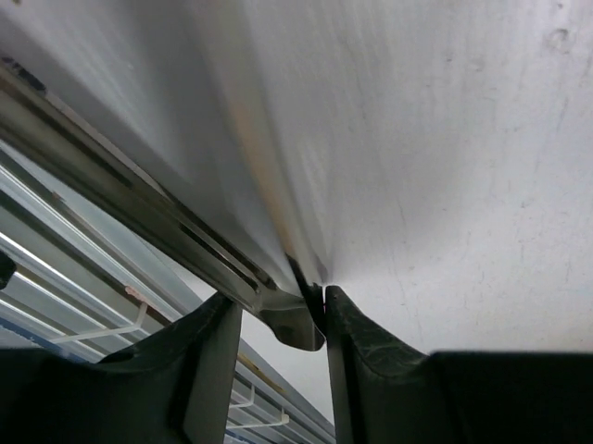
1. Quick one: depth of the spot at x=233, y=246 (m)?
0.143 metres.
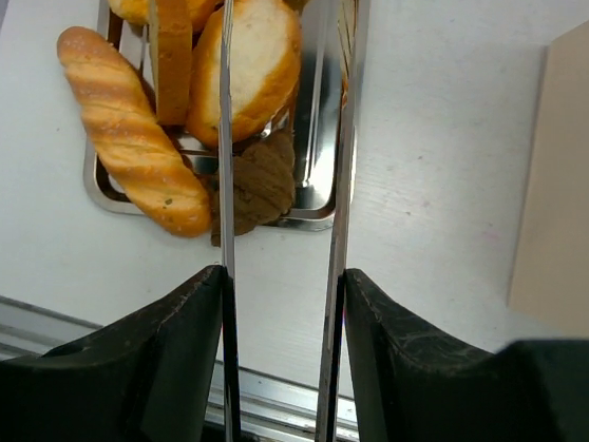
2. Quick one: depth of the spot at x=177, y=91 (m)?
0.337 metres.
